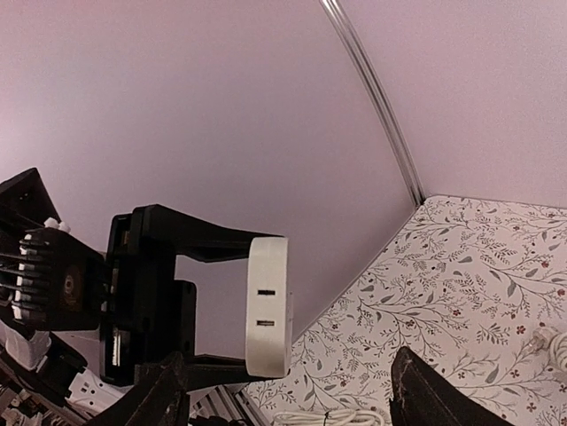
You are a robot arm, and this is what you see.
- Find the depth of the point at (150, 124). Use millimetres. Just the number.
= 490
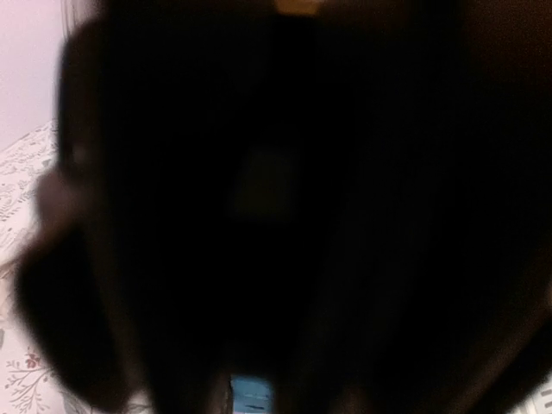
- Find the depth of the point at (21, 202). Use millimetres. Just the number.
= 311
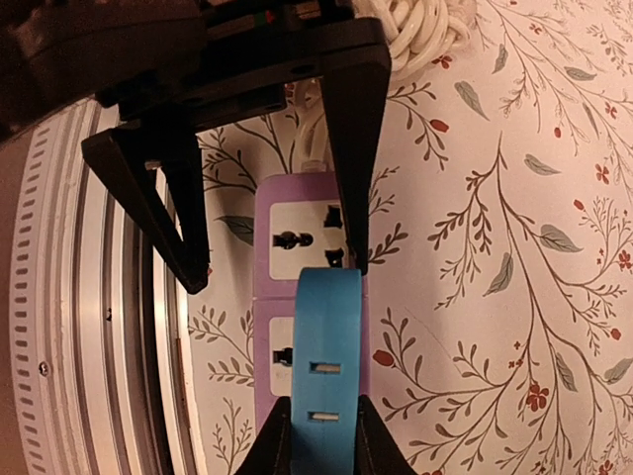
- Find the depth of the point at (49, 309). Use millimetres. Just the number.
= 179
